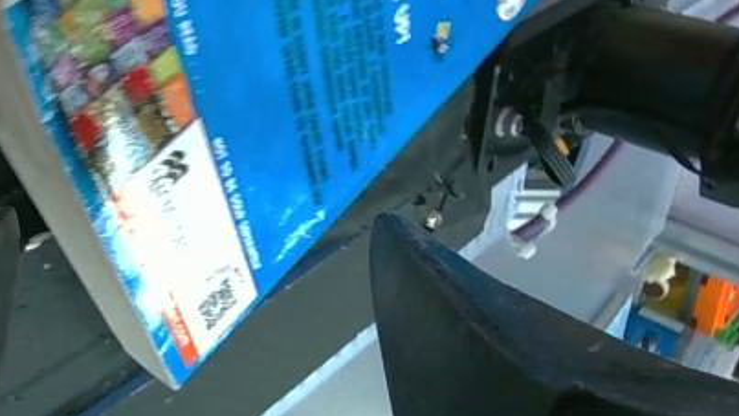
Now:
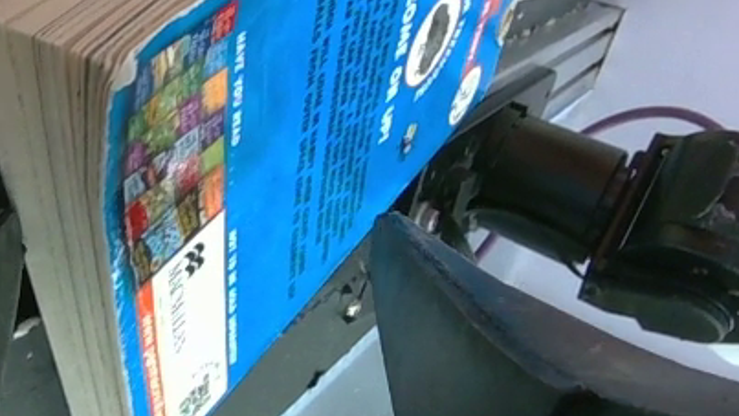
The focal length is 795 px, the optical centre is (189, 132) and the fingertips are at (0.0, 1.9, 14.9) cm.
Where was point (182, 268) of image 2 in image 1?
[161, 175]
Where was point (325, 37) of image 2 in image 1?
out of view
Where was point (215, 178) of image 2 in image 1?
[177, 87]
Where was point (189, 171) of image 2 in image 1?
[140, 81]
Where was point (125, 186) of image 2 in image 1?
[63, 98]
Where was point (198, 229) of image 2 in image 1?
[171, 138]
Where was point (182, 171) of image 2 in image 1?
[130, 81]
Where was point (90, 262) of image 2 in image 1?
[55, 172]
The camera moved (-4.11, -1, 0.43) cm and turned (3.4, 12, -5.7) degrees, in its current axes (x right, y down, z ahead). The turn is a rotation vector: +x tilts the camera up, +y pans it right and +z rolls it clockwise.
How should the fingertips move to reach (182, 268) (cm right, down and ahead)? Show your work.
Match in image 1: (161, 175)
Lens distortion: small
Corrected for the turn = (161, 175) rotated by (-3.4, -12, 5.7) degrees = (-17, 213)
Shift in x = -17 - 182 = -199 px
Pixels from centre = -17 - 189 = -206 px
Depth = (focal length * move right - pixels from centre * move ahead) / shift = (795 * (-4.11) - (-206) * 0.43) / (-199) = (-3267.45 - (-88.58)) / (-199) = -3178.87 / (-199) = 16.0 cm
Right of the camera = (x - centre x) * depth / focal length = (182 - 189) * 16.0 / 795 = -0.1 cm
Down from the camera = (y - centre y) * depth / focal length = (268 - 132) * 16.0 / 795 = 2.7 cm
From the fingertips = (right, down, depth) - fingertips = (-0.1, 2.7, 16.0) - (0.0, 1.9, 14.9) = (-0.1, 0.8, 1.1) cm
Between the fingers? maybe
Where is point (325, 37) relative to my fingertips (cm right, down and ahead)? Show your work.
Match in image 1: out of view, so can't triangulate
Estimated depth ~ 16.6 cm
Right of the camera = (x - centre x) * depth / focal length = (325 - 189) * 16.6 / 795 = 2.8 cm
Down from the camera = (y - centre y) * depth / focal length = (37 - 132) * 16.6 / 795 = -2.0 cm
From the fingertips = (right, down, depth) - fingertips = (2.8, -2.0, 16.6) - (0.0, 1.9, 14.9) = (2.8, -3.9, 1.7) cm
Between the fingers? no
